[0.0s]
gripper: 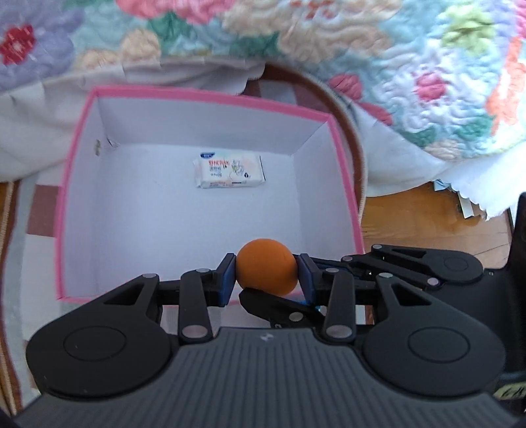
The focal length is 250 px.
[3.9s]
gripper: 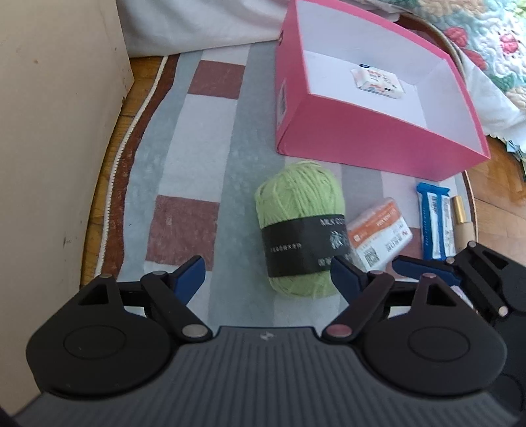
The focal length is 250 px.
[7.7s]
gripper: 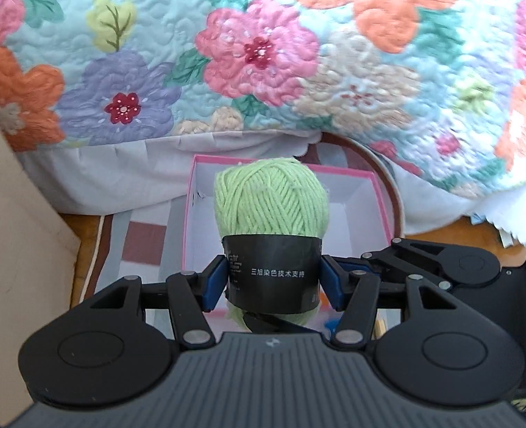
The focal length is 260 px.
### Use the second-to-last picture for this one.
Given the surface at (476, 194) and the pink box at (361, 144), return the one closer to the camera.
The pink box at (361, 144).

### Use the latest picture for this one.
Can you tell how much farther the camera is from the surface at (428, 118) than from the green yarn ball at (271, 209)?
12.5 centimeters.

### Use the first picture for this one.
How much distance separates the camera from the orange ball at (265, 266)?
12.9 centimeters.

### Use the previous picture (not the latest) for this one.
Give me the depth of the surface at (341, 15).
25.1 centimeters.

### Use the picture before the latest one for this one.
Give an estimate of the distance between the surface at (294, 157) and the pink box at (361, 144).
7.7 centimeters.

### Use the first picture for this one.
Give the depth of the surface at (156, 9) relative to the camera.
17.2 centimeters.

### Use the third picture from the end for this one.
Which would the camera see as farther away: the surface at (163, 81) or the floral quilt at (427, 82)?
The surface at (163, 81).

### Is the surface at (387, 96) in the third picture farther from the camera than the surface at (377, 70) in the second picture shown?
No.

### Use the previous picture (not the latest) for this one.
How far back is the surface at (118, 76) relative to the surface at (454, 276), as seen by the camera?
8.1 centimeters.

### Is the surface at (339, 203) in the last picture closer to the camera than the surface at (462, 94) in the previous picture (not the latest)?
No.

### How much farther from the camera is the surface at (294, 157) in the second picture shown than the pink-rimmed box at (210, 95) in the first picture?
4.3 centimeters.

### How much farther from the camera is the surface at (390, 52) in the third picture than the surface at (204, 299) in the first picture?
12.4 centimeters.

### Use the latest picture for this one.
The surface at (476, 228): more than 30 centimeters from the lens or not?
Yes.

